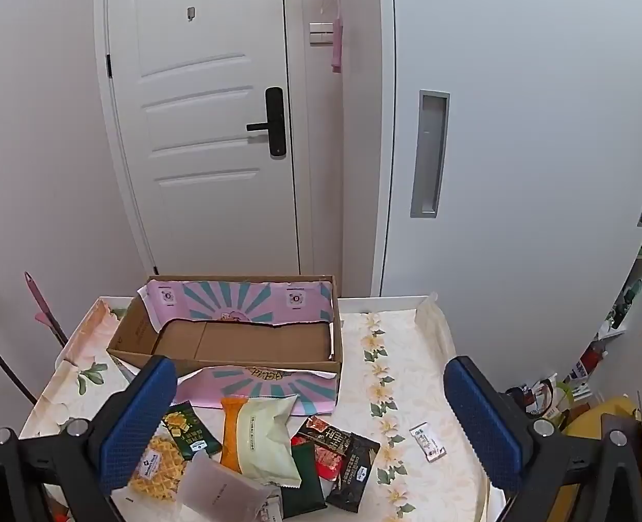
### The surface at (543, 463) and the surface at (382, 278): how much farther off is the second one? Answer in millimeters.
about 501 mm

### Check which of the surface at (80, 175) and the surface at (433, 505) is farther from the camera.
the surface at (80, 175)

### Which is closer to where the photo was taken from, the surface at (337, 255) or the surface at (266, 450)?
the surface at (266, 450)

